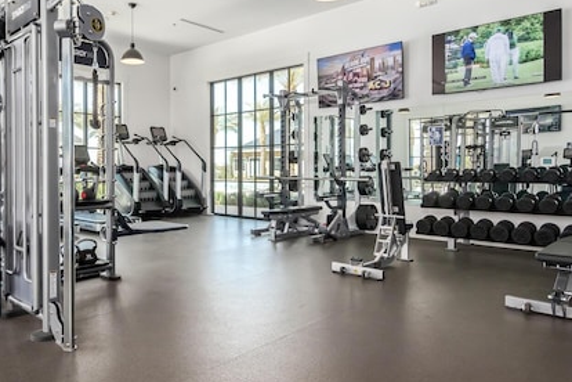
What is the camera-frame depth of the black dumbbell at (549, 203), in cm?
542.4
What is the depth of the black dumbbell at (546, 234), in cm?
549.0
